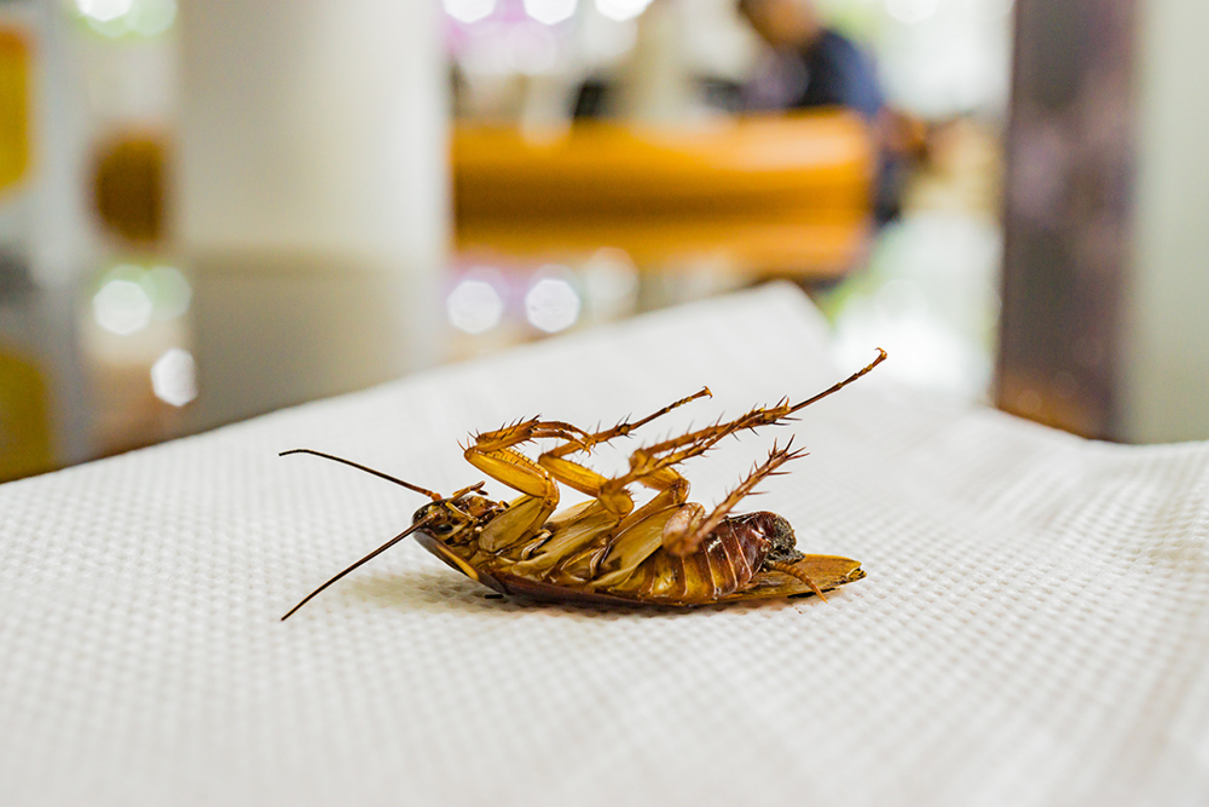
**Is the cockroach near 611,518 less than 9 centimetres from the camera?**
no

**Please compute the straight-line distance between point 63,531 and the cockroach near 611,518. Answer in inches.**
approx 2.0 inches

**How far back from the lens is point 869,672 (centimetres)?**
10.1 centimetres, roughly.

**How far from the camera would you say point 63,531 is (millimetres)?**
Depth: 124 millimetres.

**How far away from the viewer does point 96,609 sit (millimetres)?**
Around 111 millimetres.

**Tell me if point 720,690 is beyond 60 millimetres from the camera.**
yes

